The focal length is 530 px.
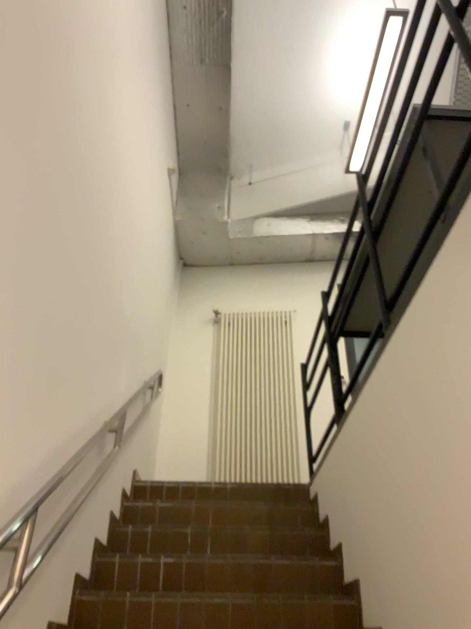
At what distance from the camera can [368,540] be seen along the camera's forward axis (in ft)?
6.85

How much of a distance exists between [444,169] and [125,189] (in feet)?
5.37

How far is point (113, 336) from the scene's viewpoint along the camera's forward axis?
107 inches

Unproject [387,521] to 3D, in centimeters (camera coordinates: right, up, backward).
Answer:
(53, -74, -185)

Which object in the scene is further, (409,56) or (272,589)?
(272,589)

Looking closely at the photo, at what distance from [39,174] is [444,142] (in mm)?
1487

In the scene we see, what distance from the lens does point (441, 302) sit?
4.89 ft

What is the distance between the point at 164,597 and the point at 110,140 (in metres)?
2.08

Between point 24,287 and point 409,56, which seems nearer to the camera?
point 24,287

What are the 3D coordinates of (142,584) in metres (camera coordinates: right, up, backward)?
(-0.42, -1.25, -2.40)

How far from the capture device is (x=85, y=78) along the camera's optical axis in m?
2.07

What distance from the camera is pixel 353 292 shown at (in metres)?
2.76

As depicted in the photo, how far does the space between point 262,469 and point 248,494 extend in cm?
108

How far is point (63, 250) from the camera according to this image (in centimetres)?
188

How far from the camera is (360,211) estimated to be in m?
2.53

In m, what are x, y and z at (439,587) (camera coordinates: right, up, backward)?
(0.55, -0.74, -1.41)

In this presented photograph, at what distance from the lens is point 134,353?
3365mm

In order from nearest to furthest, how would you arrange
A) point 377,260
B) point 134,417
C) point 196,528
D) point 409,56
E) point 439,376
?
point 439,376, point 409,56, point 377,260, point 196,528, point 134,417

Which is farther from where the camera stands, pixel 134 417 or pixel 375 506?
pixel 134 417

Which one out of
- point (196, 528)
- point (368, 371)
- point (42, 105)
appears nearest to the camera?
point (42, 105)

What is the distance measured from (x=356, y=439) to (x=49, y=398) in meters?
1.35

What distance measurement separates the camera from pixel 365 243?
2572 millimetres

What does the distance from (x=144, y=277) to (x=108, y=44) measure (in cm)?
162
